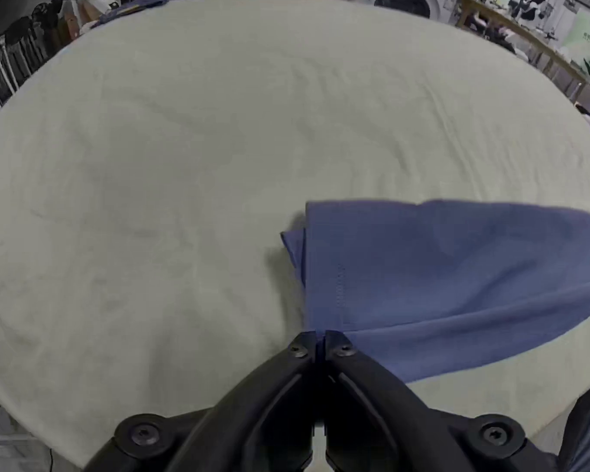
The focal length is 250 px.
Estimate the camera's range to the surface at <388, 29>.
41.7 centimetres

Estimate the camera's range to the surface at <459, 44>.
46.2 centimetres

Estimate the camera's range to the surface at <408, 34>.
41.8 centimetres

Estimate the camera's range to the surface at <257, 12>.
40.4 centimetres

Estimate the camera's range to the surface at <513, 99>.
32.8 centimetres

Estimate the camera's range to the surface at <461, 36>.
54.8 centimetres

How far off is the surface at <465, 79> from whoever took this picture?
32.4 centimetres

